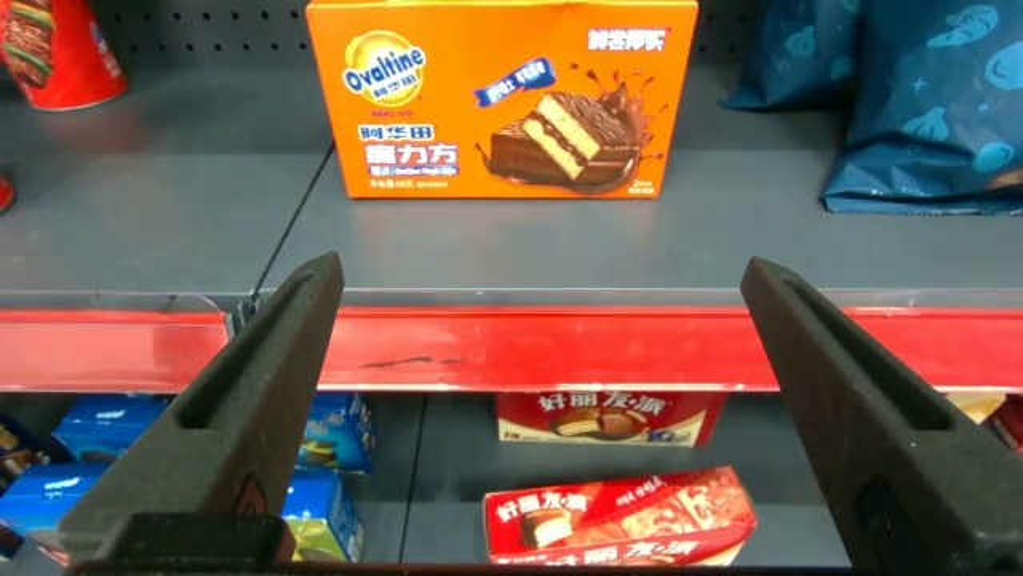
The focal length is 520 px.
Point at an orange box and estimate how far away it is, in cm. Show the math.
Pixel: (504, 96)
Edge pixels: (325, 99), (678, 99)
Apparent size = 678 - 325 = 353 px
Real size ~ 18.5 cm
Depth = focal length * real size / apparent size = 520 * 18.5 / 353 = 27.3 cm
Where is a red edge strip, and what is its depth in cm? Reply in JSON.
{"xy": [512, 348], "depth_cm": 24.6}
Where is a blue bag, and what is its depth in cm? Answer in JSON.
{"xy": [926, 80], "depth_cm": 27.2}
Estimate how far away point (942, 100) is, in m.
0.27
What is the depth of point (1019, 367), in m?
0.24
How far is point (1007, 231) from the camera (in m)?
0.27
